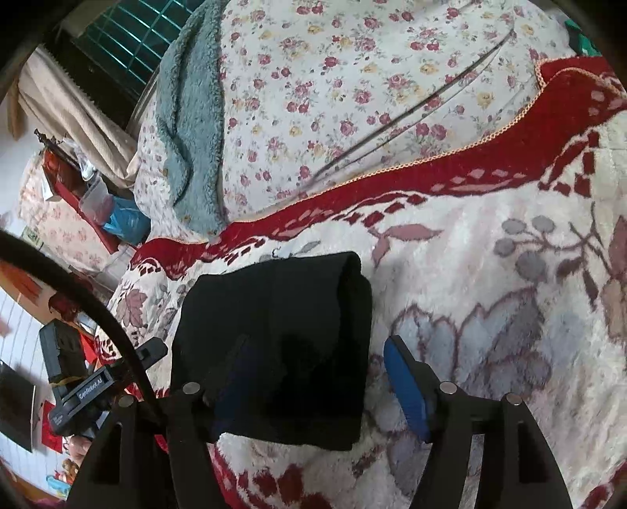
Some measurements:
Question: Camera-to-blue bag at x=124, y=219 range?
Answer: 0.918 m

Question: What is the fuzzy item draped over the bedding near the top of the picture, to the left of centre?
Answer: A teal fuzzy cloth

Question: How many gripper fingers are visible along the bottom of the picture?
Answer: Two gripper fingers

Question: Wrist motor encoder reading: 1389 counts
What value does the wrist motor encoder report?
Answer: The wrist motor encoder reports 1389 counts.

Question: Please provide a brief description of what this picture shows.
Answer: The picture shows a folded black cloth lying on a red and white floral blanket, with a robotic gripper in the foreground and a cluttered room in the background at left.

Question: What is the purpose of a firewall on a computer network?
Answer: A firewall monitors network traffic and blocks connections that its security rules do not permit.

